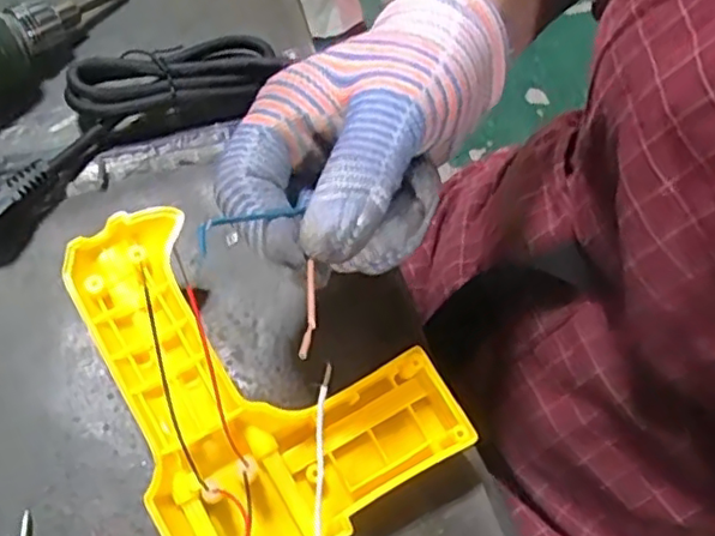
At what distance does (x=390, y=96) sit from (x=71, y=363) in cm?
17.2

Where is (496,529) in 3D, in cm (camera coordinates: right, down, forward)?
(5.5, 10.4, 27.5)

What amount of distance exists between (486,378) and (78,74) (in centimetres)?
26.6

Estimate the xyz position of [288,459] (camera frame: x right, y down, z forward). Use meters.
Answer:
(-0.027, 0.075, 0.269)

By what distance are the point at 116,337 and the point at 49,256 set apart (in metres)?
0.070

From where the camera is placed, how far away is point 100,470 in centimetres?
26.9

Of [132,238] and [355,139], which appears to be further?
[132,238]

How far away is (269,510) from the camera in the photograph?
0.263 m

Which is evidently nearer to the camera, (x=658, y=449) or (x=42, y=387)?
(x=42, y=387)

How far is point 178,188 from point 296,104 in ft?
0.390

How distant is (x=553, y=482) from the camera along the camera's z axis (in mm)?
383

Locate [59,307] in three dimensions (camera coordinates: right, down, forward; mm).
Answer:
(-130, 17, 296)

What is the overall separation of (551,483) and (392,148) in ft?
0.794

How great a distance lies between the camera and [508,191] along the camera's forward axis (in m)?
0.411

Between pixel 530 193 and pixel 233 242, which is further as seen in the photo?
pixel 530 193

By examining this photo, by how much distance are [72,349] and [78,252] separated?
4.5cm

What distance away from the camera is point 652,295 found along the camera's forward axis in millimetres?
272

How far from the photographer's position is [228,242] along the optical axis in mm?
322

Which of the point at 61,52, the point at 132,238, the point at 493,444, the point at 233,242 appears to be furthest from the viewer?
the point at 493,444

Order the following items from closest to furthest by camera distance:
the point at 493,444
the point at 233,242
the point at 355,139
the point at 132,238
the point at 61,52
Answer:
the point at 355,139
the point at 132,238
the point at 233,242
the point at 61,52
the point at 493,444

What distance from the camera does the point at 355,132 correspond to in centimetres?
22.6

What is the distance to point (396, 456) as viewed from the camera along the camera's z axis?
0.276 meters

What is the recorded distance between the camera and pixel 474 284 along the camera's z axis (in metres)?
0.386
